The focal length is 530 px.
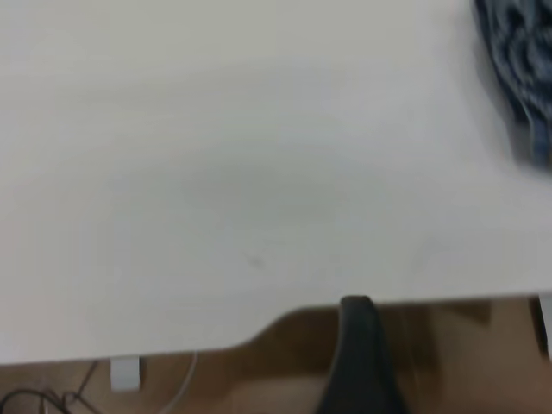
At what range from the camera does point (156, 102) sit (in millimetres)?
453

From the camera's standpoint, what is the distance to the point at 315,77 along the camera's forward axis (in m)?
0.452

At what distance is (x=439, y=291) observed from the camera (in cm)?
38.2

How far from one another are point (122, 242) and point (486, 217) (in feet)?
0.910

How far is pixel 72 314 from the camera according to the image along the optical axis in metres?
0.394

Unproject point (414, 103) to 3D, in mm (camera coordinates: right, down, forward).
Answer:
(108, -90, 431)

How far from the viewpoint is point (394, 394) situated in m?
0.088

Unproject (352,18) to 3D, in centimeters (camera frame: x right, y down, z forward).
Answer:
(6.2, -17.1, 46.8)

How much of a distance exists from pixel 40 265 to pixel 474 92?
367 mm

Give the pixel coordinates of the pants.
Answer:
[517, 70]

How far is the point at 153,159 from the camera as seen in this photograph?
0.434m

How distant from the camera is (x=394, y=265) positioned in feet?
1.279

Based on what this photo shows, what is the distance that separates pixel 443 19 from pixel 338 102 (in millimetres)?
119

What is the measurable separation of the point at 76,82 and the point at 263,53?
16.5 centimetres

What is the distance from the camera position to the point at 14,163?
441 mm
